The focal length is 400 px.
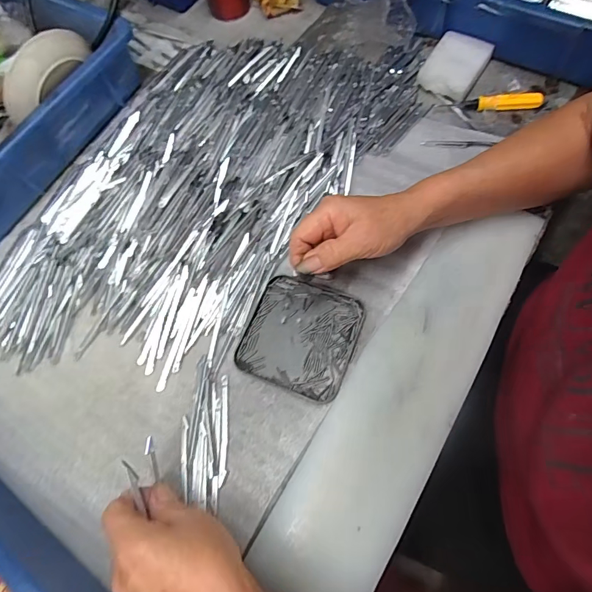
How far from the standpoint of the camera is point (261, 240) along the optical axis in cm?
41.4

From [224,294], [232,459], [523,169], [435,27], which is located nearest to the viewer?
[523,169]

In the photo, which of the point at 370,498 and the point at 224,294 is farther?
the point at 224,294

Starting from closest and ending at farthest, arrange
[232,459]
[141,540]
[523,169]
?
1. [141,540]
2. [523,169]
3. [232,459]

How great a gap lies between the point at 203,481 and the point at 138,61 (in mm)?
533

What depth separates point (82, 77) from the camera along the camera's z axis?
1.456 ft

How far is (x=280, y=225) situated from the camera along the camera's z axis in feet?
1.366

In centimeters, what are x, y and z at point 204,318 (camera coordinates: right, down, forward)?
(-8.7, 2.1, 39.8)

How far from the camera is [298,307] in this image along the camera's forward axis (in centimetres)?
39.1

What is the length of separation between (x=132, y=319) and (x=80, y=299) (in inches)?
2.48

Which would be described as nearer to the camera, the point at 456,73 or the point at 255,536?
the point at 255,536

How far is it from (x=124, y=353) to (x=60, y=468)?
10.5cm

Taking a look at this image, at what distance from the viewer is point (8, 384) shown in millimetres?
406

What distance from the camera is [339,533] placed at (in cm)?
31.2

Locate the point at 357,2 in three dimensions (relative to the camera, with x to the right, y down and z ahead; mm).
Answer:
(74, -350, 457)

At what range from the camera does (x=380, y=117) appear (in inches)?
16.81

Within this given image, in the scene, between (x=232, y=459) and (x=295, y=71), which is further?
(x=295, y=71)

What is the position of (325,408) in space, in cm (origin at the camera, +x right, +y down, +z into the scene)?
(2.6, 9.7, 35.2)

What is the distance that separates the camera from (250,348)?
0.383 meters

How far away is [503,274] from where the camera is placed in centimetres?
36.1

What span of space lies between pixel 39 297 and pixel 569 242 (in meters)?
0.636

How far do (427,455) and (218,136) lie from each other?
1.207 feet

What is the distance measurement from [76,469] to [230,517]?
14.1 cm
